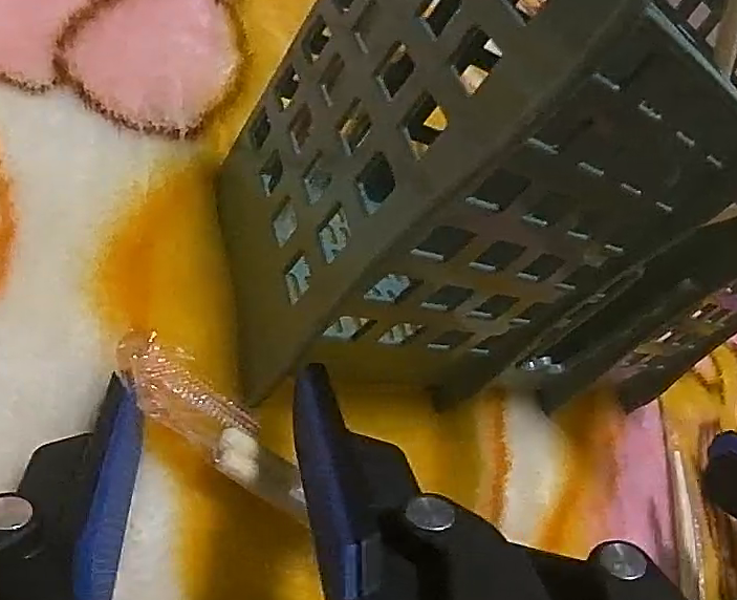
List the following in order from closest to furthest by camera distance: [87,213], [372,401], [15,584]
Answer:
1. [15,584]
2. [87,213]
3. [372,401]

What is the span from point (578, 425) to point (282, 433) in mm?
119

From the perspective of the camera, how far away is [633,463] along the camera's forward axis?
0.227 meters

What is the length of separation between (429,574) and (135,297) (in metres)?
0.086

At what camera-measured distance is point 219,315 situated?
0.470 ft

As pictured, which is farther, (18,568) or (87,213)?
(87,213)

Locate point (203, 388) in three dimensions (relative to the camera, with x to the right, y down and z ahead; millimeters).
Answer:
(-33, 19, 130)

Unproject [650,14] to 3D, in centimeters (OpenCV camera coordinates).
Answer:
(4.0, -3.6, 7.5)

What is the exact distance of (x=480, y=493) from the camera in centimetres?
16.8

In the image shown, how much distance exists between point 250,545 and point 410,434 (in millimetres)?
55

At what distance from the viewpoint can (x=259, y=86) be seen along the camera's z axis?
0.195 meters

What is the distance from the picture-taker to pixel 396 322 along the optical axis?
13.2 cm

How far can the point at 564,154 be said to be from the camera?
98 mm

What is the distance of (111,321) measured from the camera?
124mm

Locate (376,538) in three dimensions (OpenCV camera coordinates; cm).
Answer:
(0.2, 3.1, 8.2)

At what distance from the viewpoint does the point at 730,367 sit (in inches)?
12.51

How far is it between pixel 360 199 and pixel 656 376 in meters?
0.167

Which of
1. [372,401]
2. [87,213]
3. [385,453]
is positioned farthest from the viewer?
[372,401]

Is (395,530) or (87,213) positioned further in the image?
(87,213)

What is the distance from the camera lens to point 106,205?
0.451 ft

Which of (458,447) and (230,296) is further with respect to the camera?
(458,447)

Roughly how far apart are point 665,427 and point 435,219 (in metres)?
0.207

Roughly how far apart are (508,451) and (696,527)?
0.389 ft
